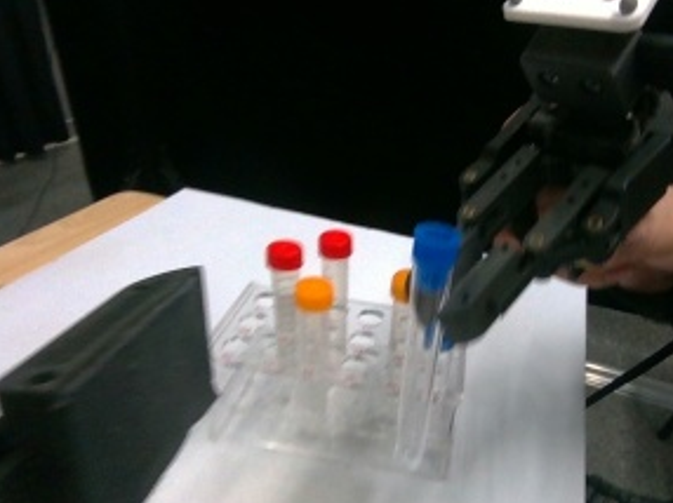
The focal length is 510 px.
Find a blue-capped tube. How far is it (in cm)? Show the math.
Pixel: (436, 236)
Opposite edges: (404, 343), (447, 347)
Size in pixels = √((447 - 404)² + (347 - 343)²) = 43 px
Physical size ≈ 1.7 cm
Depth = focal length · physical size / size in pixels = 510 · 1.7 / 43 = 20.2 cm
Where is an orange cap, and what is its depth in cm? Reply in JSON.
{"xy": [314, 287], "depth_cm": 27.4}
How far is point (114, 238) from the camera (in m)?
0.535
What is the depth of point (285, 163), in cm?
127.3
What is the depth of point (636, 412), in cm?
127.8
